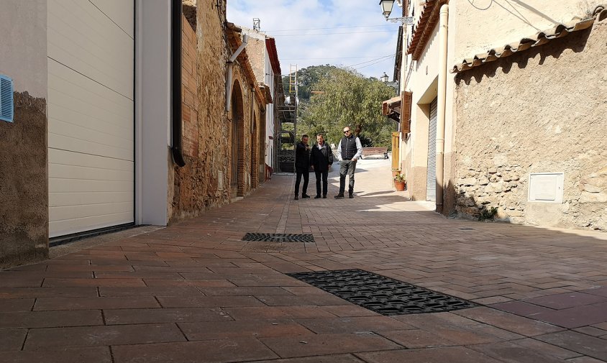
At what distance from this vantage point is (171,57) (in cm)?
589

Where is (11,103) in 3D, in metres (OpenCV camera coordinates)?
(-1.90, -0.51, 2.93)

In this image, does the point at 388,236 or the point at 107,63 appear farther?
the point at 388,236

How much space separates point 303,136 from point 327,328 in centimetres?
1073

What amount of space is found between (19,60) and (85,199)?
1745 millimetres

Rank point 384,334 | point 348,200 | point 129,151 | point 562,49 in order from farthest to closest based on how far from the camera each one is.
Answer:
point 348,200 → point 562,49 → point 129,151 → point 384,334

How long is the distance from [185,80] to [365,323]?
200 inches

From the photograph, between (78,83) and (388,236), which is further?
(388,236)

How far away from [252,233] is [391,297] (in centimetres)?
318

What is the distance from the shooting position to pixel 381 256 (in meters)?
4.41

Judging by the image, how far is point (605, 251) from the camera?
14.4 feet

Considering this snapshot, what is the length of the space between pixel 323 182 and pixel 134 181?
779 centimetres

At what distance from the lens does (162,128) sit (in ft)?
18.7

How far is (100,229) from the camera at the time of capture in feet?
15.5

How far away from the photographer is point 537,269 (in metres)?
3.61

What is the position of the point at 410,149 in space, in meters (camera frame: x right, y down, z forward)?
(3.29, -1.00, 13.84)

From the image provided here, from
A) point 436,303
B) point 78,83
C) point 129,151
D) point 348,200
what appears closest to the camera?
point 436,303

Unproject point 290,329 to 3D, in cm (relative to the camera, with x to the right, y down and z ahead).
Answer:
(-6, 70, 212)

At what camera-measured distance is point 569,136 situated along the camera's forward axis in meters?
6.40

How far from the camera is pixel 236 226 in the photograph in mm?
6473

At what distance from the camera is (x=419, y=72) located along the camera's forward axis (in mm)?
12555

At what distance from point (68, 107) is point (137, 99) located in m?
1.62
